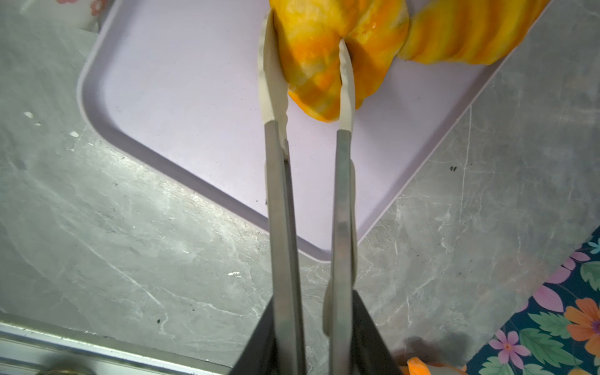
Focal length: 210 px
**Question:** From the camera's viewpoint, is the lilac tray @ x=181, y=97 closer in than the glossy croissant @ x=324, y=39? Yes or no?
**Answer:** no

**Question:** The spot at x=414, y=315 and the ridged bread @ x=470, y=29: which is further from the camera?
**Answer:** the spot at x=414, y=315

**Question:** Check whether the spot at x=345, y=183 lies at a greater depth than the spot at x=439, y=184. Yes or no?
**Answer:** no

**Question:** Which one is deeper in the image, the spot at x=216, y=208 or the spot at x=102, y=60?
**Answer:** the spot at x=216, y=208

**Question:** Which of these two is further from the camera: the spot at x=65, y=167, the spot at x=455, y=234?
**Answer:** the spot at x=455, y=234

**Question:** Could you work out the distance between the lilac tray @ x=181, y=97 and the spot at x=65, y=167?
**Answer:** 0.108m

